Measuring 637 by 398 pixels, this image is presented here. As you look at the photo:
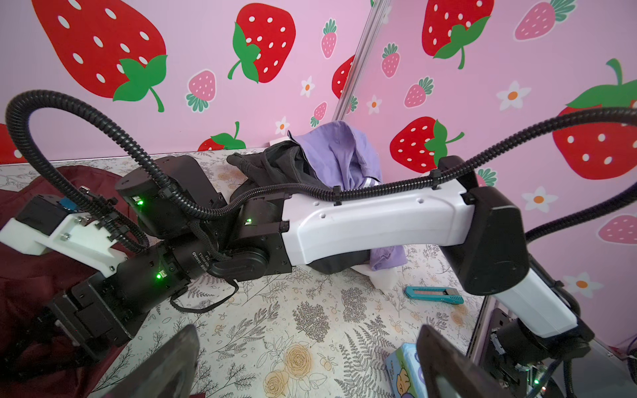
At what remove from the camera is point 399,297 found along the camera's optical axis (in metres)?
0.441

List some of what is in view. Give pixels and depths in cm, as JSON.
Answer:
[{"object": "teal utility knife", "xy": [434, 294], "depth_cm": 46.4}]

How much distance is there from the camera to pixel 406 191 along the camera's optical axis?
0.647 feet

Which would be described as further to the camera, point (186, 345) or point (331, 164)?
point (331, 164)

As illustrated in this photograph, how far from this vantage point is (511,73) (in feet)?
1.732

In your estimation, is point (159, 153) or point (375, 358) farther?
point (159, 153)

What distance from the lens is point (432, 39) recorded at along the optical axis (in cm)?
62.4

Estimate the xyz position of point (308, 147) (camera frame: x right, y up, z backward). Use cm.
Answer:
(-0.5, 12.6, -49.7)

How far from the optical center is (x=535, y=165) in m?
0.538

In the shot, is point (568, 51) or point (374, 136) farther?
point (374, 136)

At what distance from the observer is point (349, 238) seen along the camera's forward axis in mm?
203

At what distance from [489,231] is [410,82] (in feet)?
2.175

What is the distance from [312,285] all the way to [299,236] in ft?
0.769

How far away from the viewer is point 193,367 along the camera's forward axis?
91 millimetres

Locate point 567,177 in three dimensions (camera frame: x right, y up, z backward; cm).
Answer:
(58.9, 6.4, -50.9)

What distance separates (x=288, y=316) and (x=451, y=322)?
1.066 ft

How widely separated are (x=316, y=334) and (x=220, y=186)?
1.201 ft

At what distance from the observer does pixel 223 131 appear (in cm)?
64.2
